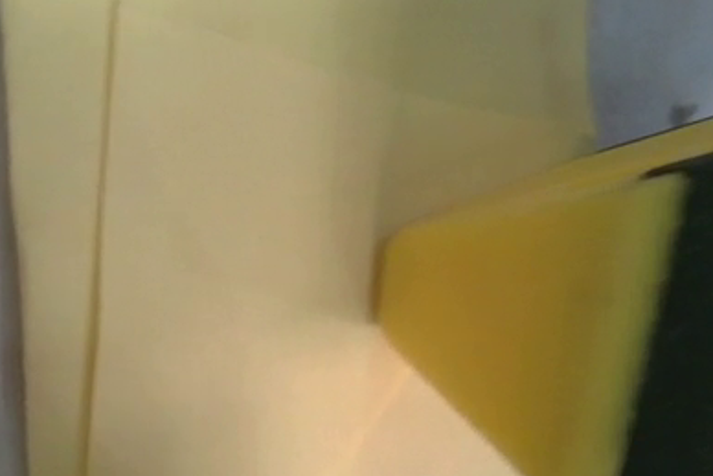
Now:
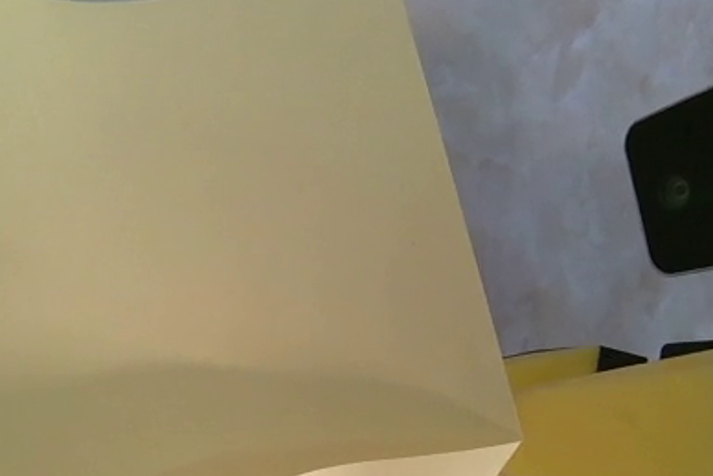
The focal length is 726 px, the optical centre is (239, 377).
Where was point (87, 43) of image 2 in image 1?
out of view
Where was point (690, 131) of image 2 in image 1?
moved
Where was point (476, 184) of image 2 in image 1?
out of view
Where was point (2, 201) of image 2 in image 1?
out of view
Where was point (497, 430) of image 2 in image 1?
moved
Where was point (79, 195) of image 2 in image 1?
out of view
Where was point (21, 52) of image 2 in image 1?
out of view
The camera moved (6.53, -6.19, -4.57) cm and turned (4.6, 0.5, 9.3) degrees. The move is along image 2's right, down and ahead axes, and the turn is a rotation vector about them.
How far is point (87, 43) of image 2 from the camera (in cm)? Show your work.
In image 1: out of view, so can't triangulate
Depth by eye ≈ 14.9 cm
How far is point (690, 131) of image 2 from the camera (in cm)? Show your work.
In image 1: it moved, so can't triangulate
Depth by eye ≈ 16.2 cm
